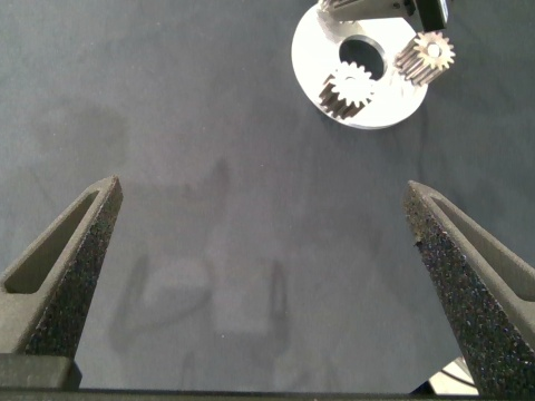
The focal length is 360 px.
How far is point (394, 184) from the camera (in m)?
0.299
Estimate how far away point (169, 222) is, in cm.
25.7
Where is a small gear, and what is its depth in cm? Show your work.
Location: (424, 60)
Opposite edges: (409, 42), (440, 73)
Size in the image = sqrt((440 - 409)**2 + (73 - 42)**2) = 44 px
Real size ~ 3.5 cm
Distance = focal length * real size / size in the image = 360 * 3.5 / 44 = 28.6 cm
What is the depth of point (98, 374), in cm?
22.8
